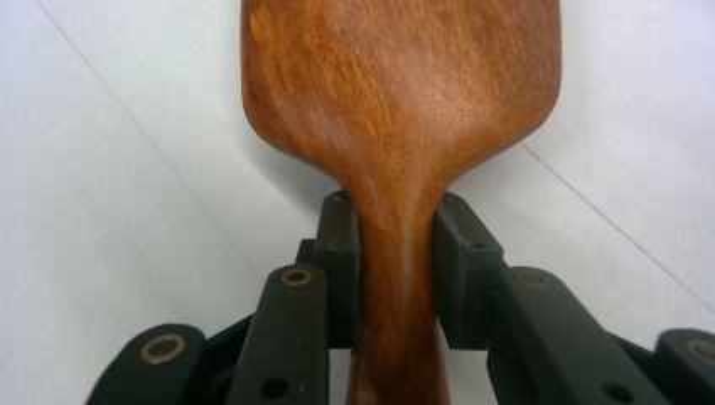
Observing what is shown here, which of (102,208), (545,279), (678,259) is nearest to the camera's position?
(545,279)

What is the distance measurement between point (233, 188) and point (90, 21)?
98 mm

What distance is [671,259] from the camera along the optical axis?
10.7 cm

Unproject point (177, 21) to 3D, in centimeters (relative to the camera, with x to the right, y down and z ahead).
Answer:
(-7.0, -7.1, 14.3)

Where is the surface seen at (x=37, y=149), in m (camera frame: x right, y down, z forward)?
(-0.121, -0.020, 0.138)

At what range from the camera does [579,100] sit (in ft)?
0.390

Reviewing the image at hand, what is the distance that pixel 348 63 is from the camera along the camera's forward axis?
74 millimetres

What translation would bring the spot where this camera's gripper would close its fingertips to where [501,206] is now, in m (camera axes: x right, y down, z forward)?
(0.037, -0.005, 0.003)

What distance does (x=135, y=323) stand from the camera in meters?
0.120

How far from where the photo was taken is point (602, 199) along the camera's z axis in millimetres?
112

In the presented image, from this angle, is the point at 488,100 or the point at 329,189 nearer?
the point at 488,100

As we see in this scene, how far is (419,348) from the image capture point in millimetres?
76

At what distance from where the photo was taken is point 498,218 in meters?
0.114

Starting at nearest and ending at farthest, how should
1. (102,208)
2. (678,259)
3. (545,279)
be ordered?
(545,279) → (678,259) → (102,208)

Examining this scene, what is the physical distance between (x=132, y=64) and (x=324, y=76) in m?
0.108

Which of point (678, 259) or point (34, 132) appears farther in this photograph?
point (34, 132)

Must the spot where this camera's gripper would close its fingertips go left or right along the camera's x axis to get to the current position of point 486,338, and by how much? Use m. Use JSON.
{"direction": "right", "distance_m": 0.017}

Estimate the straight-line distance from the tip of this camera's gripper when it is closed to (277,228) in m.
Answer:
0.036

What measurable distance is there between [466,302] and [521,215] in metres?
0.054

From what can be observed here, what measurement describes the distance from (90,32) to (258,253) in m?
0.116

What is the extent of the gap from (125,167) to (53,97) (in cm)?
4.6

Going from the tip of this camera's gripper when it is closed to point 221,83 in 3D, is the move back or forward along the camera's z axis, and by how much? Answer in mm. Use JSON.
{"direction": "forward", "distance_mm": 23}

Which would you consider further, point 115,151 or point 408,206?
point 115,151

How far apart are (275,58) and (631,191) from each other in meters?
0.110

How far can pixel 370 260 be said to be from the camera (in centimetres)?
7.8

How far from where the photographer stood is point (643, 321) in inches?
4.10

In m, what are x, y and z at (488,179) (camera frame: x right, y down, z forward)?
(0.042, -0.007, 0.117)
